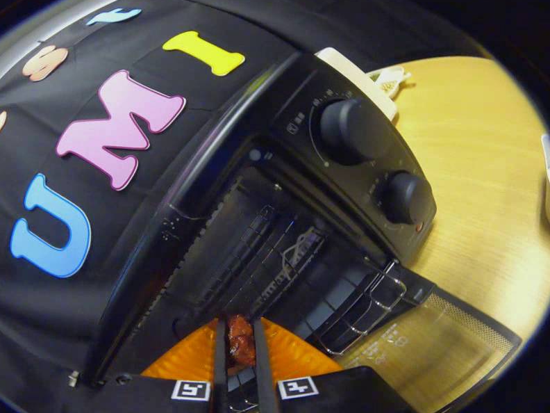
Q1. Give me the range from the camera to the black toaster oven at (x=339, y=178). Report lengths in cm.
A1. 10.6 cm.

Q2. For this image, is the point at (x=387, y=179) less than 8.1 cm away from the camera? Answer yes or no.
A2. No.

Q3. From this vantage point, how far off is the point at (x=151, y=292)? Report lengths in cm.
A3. 8.3 cm.

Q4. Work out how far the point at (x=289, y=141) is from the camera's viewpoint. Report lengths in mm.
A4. 91 mm.

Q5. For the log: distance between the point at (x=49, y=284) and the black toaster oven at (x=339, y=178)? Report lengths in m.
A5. 0.865 m.

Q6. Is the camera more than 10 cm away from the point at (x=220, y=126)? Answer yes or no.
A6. No.

